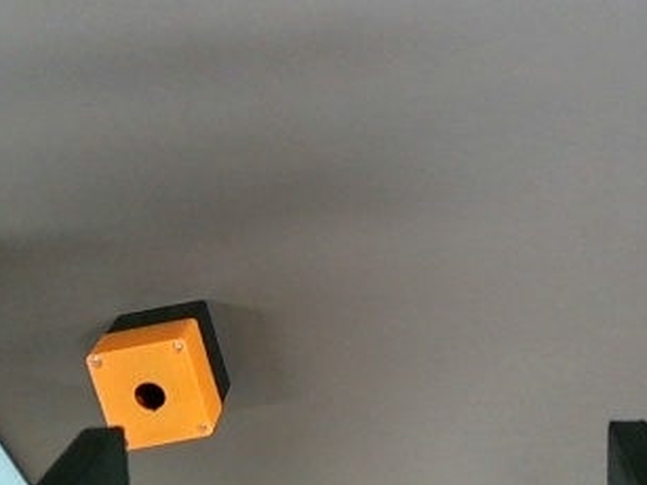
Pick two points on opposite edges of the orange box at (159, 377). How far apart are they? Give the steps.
Physical span ≈ 9.7 cm
Edges: (146, 310), (172, 440)
Span in the image = sqrt((172 - 146)^2 + (440 - 310)^2) = 133 px
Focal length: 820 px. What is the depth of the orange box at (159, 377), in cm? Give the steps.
Distance from the camera = focal length * physical span / span in the image = 820 * 9.7 / 133 = 59.8 cm
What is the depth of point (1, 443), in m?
0.64
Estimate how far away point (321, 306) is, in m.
0.62
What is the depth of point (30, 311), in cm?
61.9
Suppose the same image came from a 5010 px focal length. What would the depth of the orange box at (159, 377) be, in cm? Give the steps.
Distance from the camera = focal length * physical span / span in the image = 5010 * 9.7 / 133 = 365.4 cm
